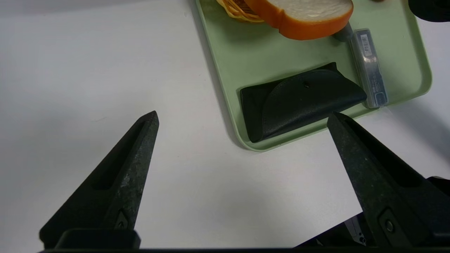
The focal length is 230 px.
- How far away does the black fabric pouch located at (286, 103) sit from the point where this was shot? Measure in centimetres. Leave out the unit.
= 28.1
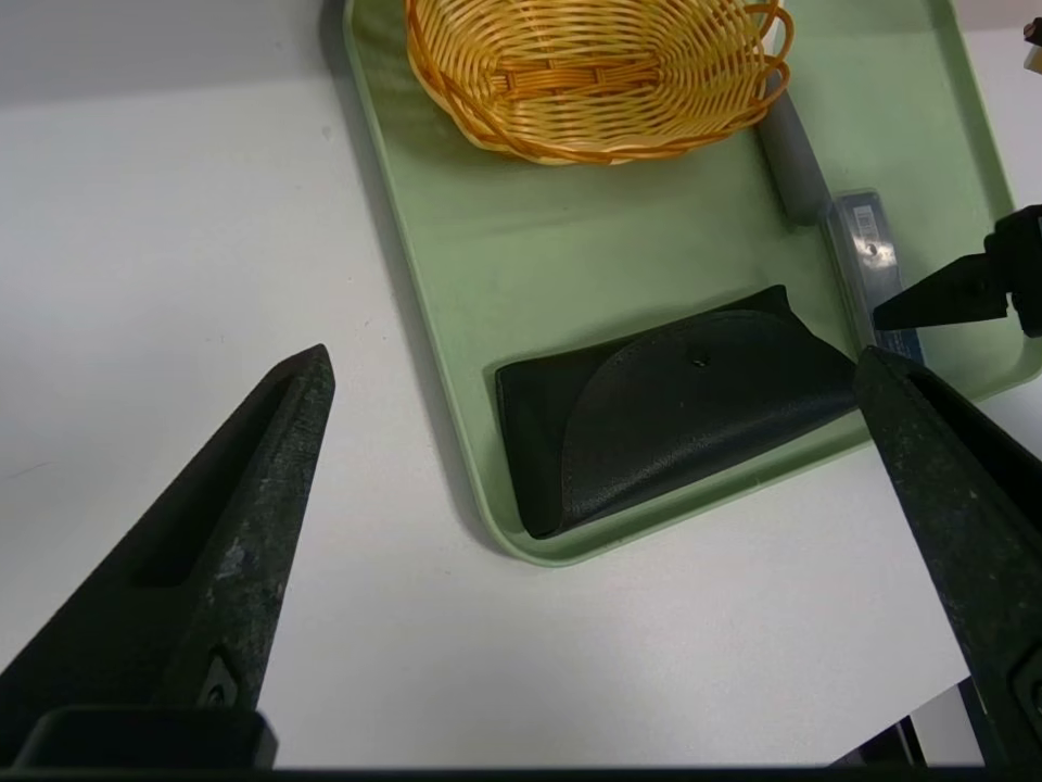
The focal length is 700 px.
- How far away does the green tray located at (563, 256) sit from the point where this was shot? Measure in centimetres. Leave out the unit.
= 31.9
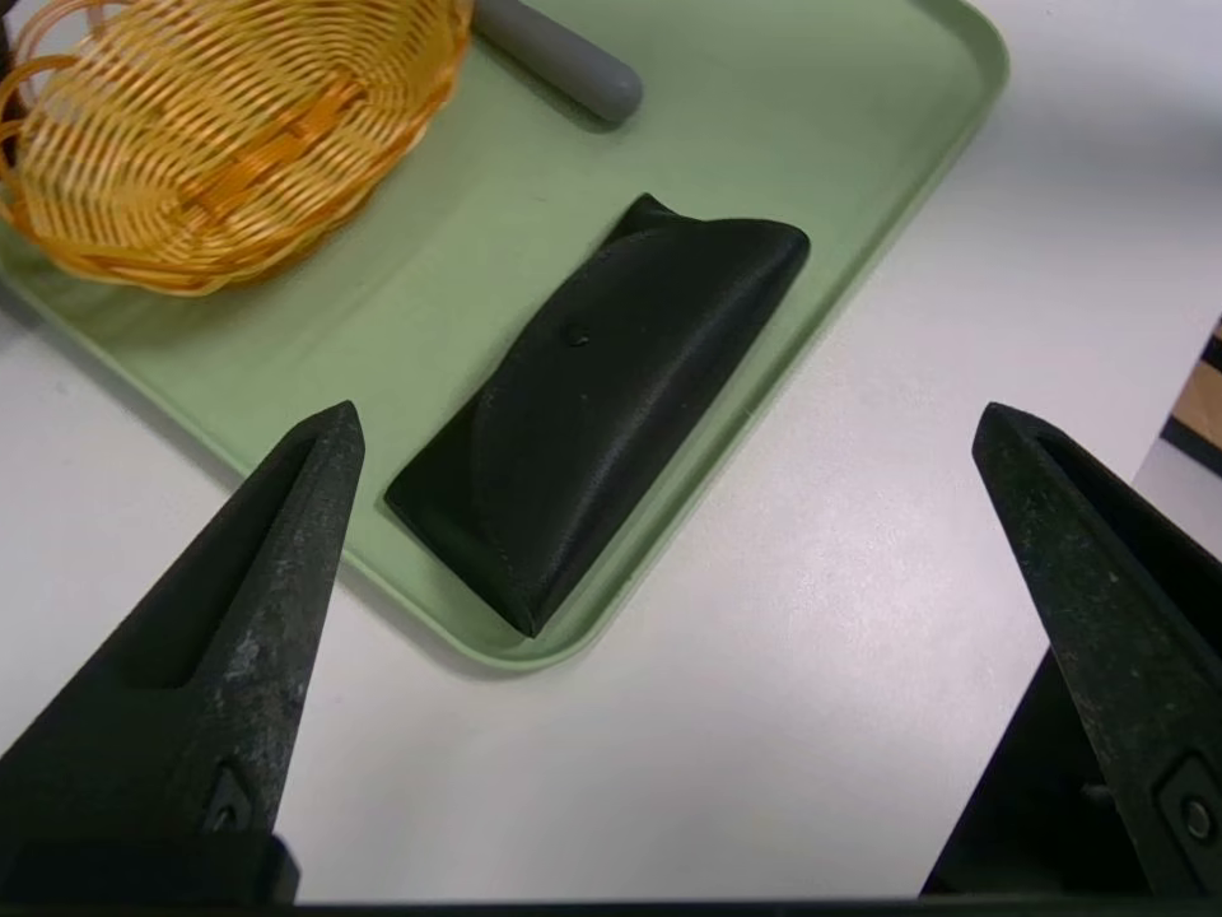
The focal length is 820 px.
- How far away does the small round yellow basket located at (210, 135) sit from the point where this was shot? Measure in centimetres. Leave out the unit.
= 30.0
